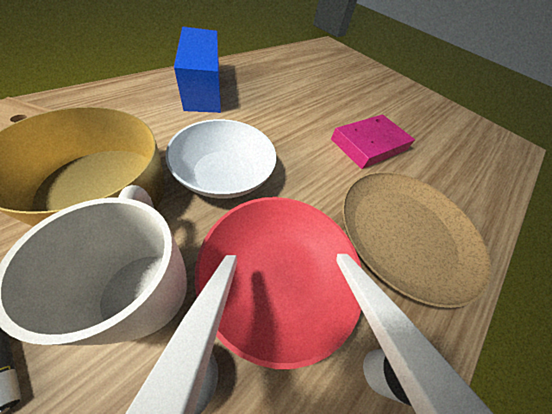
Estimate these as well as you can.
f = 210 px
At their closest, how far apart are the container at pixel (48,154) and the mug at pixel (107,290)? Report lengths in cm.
About 0.5cm
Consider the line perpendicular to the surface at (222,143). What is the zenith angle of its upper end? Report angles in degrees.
About 47 deg
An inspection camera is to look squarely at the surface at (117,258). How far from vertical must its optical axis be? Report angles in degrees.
About 82 deg
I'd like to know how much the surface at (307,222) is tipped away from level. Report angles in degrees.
About 46 deg
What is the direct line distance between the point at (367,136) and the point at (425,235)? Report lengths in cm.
About 15.4cm
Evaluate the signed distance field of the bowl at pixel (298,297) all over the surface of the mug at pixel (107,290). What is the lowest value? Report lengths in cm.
About 0.7cm
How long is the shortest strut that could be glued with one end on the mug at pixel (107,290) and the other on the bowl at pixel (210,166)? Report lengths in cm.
About 3.2cm
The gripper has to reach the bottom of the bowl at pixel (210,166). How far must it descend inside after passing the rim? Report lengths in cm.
About 3.1cm
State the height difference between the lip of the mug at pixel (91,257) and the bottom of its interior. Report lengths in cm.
About 7.4cm
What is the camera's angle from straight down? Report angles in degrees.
About 35 deg
